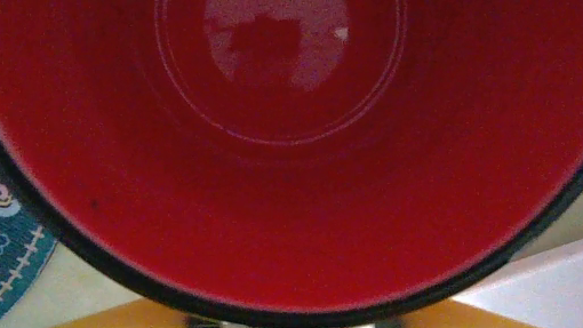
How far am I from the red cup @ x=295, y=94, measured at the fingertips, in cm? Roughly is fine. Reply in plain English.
From the end effector fingertips to the red cup @ x=295, y=94 it is 6 cm.

